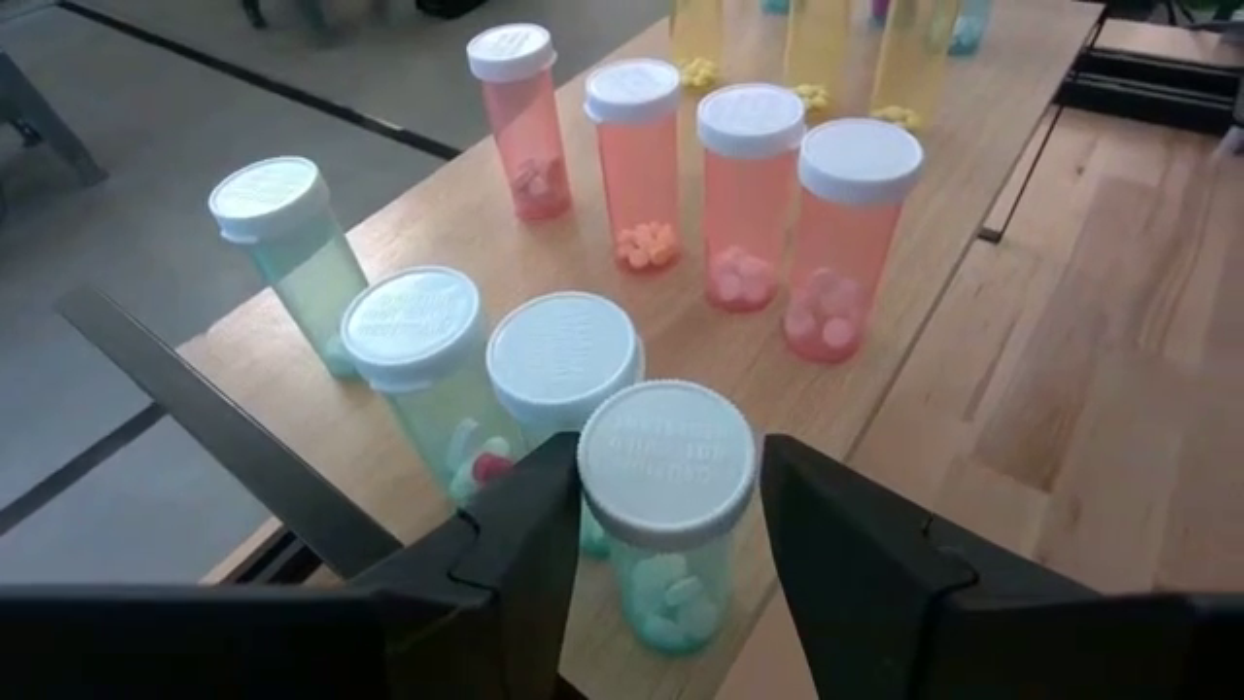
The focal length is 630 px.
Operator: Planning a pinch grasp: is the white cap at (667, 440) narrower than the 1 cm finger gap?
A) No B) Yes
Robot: A
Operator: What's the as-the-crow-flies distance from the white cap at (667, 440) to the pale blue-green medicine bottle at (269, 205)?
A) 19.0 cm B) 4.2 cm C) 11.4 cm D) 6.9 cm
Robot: C
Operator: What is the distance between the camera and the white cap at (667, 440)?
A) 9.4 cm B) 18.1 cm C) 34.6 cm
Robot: A
